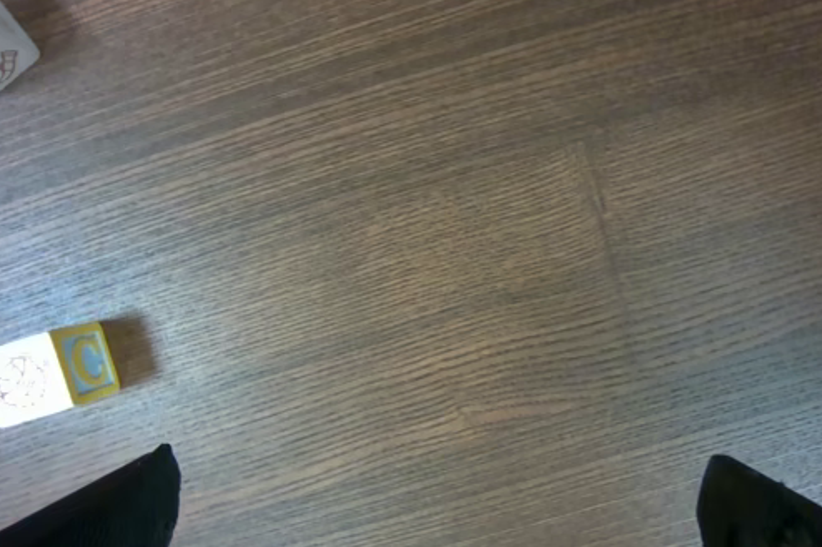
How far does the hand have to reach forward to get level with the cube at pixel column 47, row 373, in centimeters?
9.0 cm
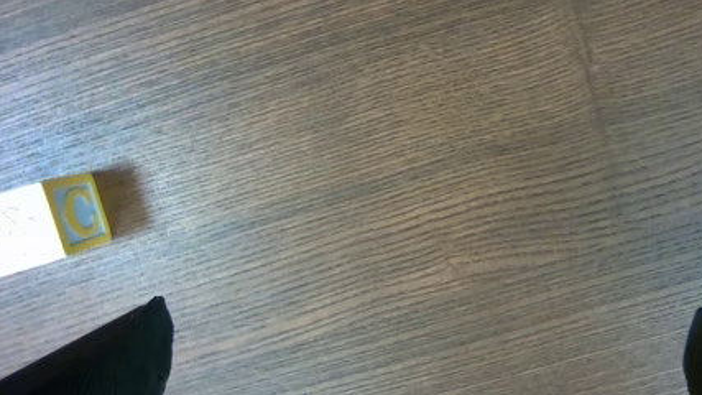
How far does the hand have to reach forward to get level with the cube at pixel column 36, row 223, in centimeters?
9.0 cm
